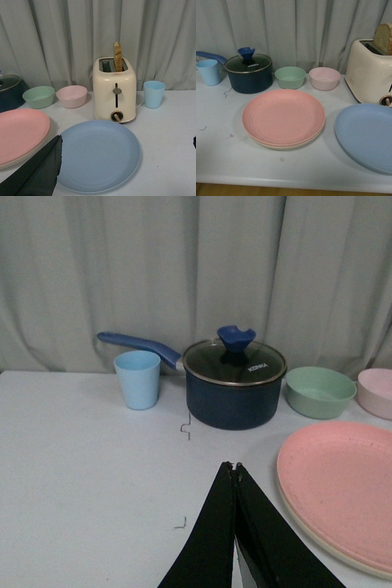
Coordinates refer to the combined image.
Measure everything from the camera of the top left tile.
Distance, the blue plate seen at column 95, row 155 to the point at column 130, row 81?
Answer: 21.8 cm.
Distance, the point at column 7, row 85 to the point at column 21, row 185?
Answer: 63.1 cm.
Distance, the point at column 174, row 70 to the point at column 183, row 12?
Answer: 21.1 cm.
Distance, the point at column 95, row 47 to the point at column 100, row 172?
Answer: 42.4 cm.
Depth of the point at column 95, row 47 minus depth of the point at column 21, row 185?
Answer: 53.7 cm.
How far off is the blue plate seen at column 95, row 155 from whoever took this picture?
Answer: 41.2 cm.
How far away does the point at column 183, row 12 sit from the point where this was shot?
Answer: 52.3 cm.
Where along the depth axis is the point at column 130, row 81, counting from the camera?
Answer: 44.7 cm.
